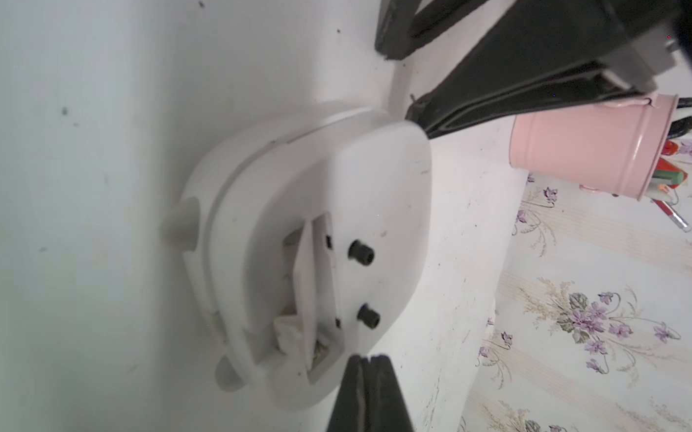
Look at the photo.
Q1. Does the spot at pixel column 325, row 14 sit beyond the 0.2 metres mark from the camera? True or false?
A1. False.

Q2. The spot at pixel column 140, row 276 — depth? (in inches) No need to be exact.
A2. 4 inches.

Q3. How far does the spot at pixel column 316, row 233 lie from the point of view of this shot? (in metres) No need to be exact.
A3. 0.10 metres.

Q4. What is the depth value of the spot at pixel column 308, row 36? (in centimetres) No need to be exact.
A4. 11 centimetres.

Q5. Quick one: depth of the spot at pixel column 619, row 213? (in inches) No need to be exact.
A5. 17 inches.

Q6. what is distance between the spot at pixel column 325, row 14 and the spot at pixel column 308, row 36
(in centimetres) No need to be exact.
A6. 1 centimetre.

